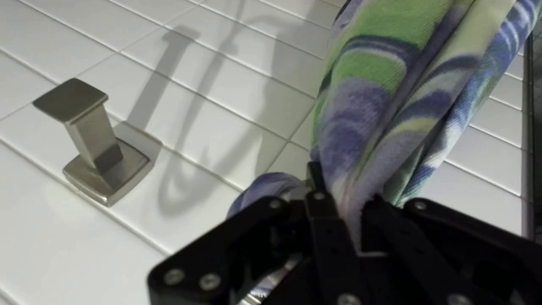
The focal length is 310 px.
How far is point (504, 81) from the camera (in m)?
0.450
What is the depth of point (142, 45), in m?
0.374
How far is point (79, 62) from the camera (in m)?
0.341
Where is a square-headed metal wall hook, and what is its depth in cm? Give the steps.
Location: (110, 166)
Edges: (54, 88), (125, 194)
Size in the image = √((125 − 54)² + (194 − 88)²) = 128 px
Physical size ≈ 9.4 cm
Depth = focal length × physical size / size in the image = 310 × 9.4 / 128 = 22.8 cm
